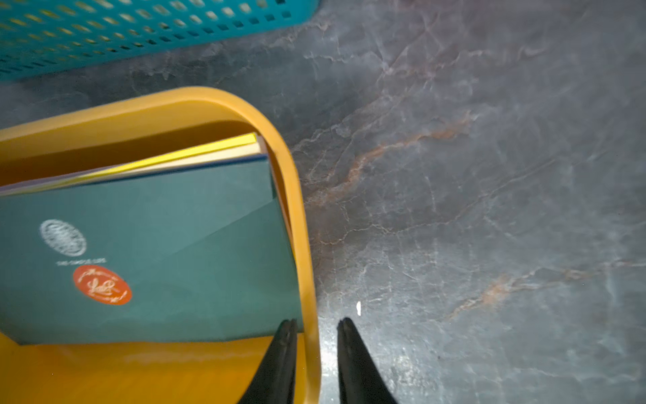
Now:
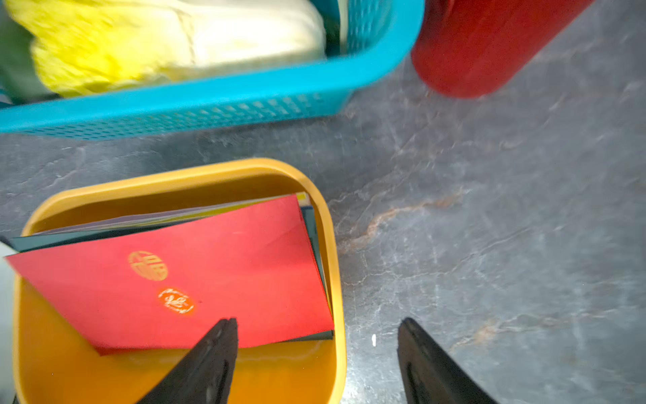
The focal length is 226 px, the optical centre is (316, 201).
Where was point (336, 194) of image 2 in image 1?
[308, 132]
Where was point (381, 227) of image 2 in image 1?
[365, 171]
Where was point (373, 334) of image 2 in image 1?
[358, 302]
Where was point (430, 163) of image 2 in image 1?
[428, 83]
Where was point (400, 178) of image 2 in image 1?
[389, 106]
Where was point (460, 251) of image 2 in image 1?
[465, 194]
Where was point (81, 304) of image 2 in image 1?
out of view
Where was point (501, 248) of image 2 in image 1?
[517, 187]
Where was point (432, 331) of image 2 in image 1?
[430, 295]
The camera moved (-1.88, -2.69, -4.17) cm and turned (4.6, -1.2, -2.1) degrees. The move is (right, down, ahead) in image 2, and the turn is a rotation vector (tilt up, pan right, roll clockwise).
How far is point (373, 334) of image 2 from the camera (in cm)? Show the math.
Match in image 1: (358, 302)
Lens distortion: small, but non-square pixels can throw off triangulation
Estimated depth ≈ 18.9 cm
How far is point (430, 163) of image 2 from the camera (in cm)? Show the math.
Match in image 1: (428, 83)
Lens distortion: small, but non-square pixels can throw off triangulation
Estimated depth ≈ 19.4 cm
